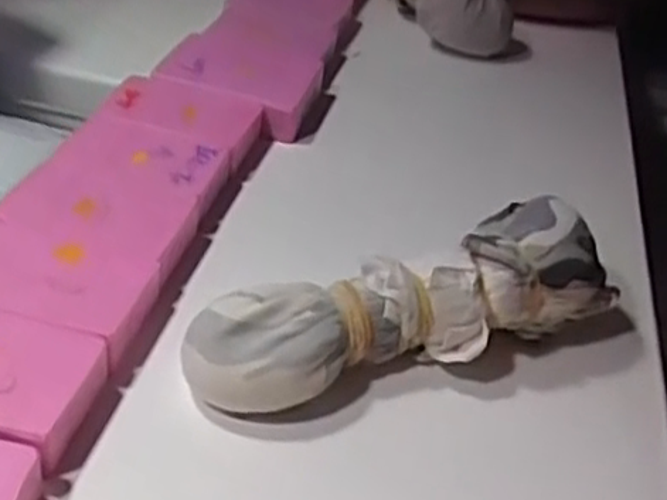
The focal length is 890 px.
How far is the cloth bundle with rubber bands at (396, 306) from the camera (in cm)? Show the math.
Opposite edges: (184, 378), (597, 250)
True size ~ 15.0 cm
Apparent size = sqrt((597 - 184)**2 + (378 - 250)**2) = 432 px
Distance from the camera = focal length * true size / apparent size = 890 * 15.0 / 432 = 30.9 cm
